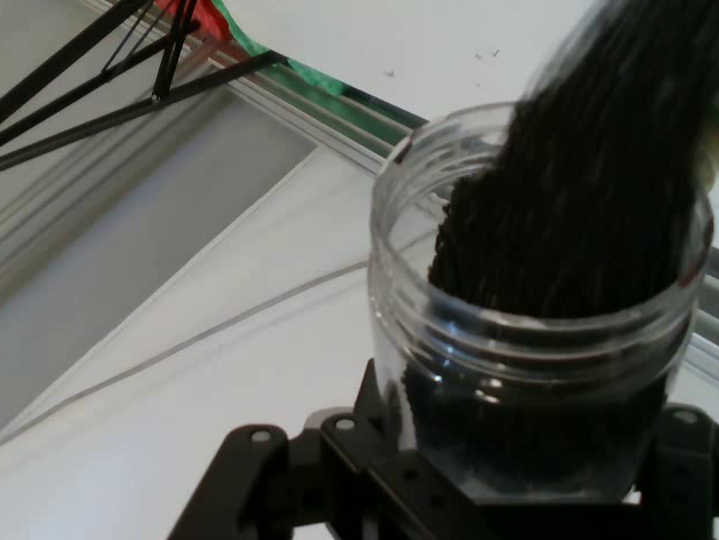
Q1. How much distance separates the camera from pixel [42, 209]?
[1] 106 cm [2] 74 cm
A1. [1]

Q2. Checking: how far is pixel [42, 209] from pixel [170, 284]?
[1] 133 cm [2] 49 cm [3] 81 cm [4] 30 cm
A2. [4]

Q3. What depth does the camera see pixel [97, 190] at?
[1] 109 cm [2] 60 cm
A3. [1]

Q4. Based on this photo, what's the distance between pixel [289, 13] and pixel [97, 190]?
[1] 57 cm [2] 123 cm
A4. [1]

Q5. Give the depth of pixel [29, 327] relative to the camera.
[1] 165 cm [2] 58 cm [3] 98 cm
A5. [3]

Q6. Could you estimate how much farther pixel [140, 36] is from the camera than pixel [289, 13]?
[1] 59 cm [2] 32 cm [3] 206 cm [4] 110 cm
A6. [1]

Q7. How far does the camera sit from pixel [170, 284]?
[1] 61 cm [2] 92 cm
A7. [2]

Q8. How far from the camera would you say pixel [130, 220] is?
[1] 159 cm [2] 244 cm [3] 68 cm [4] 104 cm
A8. [4]

